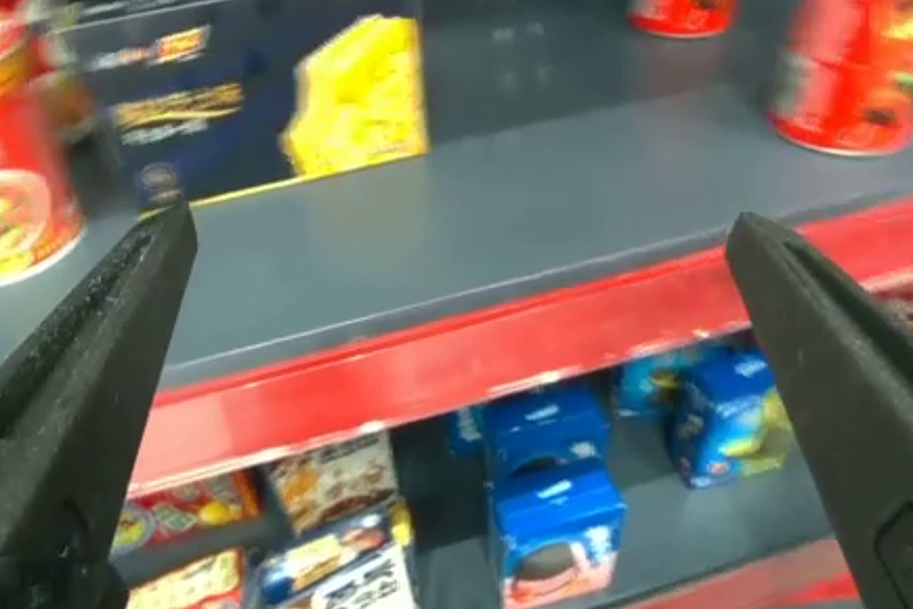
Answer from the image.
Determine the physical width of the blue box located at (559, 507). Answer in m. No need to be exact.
0.10 metres.
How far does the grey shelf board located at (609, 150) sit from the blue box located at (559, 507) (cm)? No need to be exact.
28 centimetres.
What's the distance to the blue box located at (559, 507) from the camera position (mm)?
517 millimetres.
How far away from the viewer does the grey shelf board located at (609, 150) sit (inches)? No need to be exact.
15 inches.
